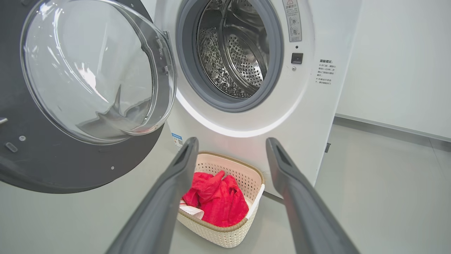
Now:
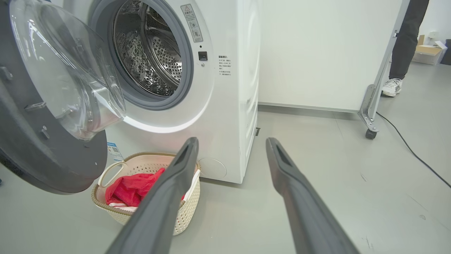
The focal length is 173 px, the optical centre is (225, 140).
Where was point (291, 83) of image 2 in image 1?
[379, 95]
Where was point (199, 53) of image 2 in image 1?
[293, 54]
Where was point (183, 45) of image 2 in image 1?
[276, 44]
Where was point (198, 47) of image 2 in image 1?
[293, 47]
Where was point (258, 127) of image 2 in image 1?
[328, 143]
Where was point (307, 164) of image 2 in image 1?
[392, 200]
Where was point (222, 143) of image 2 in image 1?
[296, 159]
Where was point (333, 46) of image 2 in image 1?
[448, 55]
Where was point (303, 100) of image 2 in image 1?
[393, 116]
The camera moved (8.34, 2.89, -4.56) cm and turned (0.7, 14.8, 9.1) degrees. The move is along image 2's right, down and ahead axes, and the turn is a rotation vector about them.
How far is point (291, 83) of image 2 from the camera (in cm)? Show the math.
Same point in image 1: (379, 95)
Lens distortion: too large to triangulate
Estimated depth ≈ 100.4 cm
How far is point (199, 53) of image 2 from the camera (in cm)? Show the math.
Same point in image 1: (293, 54)
Lens distortion: small
Corrected for the turn = (293, 54) rotated by (-0.7, -14.8, -9.1) degrees = (232, 55)
Disparity in x = 232 - 199 = 33 px
Pixels from centre = 232 - 225 = 7 px
Depth = (focal length * move right - pixels from centre * move ahead) / disparity = (173 * 8.34 - 7 * (-4.56)) / 33 = (1442.82 - (-31.92)) / 33 = 1474.74 / 33 = 44.7 cm
